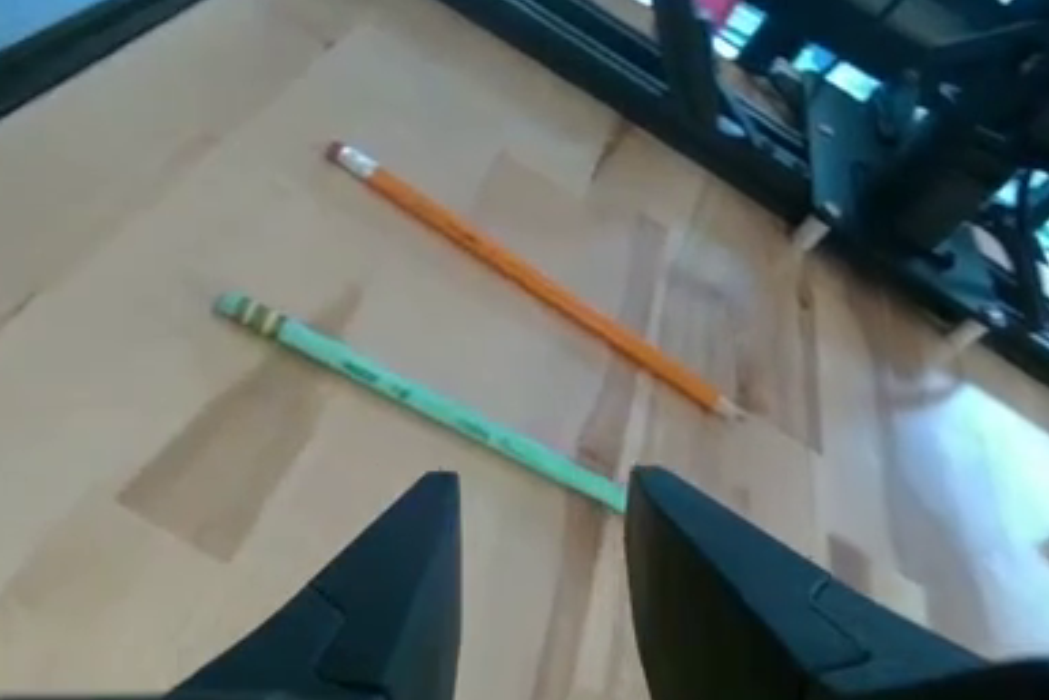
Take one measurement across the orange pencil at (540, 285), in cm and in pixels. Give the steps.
Real size ~ 18.5 cm
Edges: (330, 146), (732, 412)
Apparent size = sqrt((732 - 330)**2 + (412 - 146)**2) = 482 px
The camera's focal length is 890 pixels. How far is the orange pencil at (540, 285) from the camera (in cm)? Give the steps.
Depth = focal length * real size / apparent size = 890 * 18.5 / 482 = 34.2 cm
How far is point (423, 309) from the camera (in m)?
0.301
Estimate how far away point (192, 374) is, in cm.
24.1
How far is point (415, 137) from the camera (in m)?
0.371
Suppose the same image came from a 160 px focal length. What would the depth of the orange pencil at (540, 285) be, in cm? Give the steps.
Depth = focal length * real size / apparent size = 160 * 18.5 / 482 = 6.1 cm
